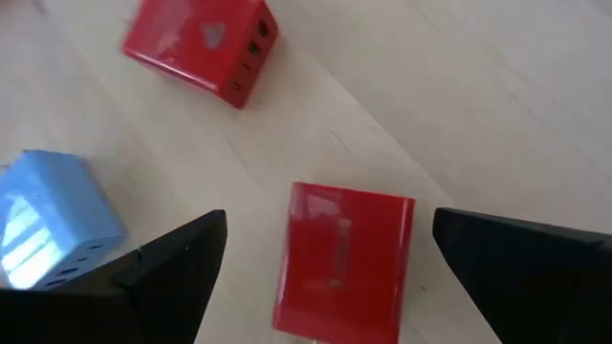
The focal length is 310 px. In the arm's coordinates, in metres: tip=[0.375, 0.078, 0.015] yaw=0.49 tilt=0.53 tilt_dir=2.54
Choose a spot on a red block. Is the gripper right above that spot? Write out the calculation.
Red block: at (345, 261)
Going straight down, the gripper lands at: (335, 223)
Gap right in the picture ≈ 0.004 m
Gap up in the picture ≈ -0.014 m
Picture right, in the arm's axes = (cos(yaw), sin(yaw)) = (cos(0.49), sin(0.49)) = (0.882, 0.471)
Picture up, in the arm's axes = (-sin(yaw), cos(yaw)) = (-0.471, 0.882)
Move = gap right · picture right + gap up · picture up = 0.004 · (0.882, 0.471) + (-0.014) · (-0.471, 0.882) = (0.010, -0.010) m
Goal = tip + move = (0.375, 0.078) + (0.010, -0.010) = (0.385, 0.068) m
Length of the move = √(0.010² + (-0.010)²) = 0.014 m
Lined up (within 0.02 m)? 0.014 < 0.02, so yes
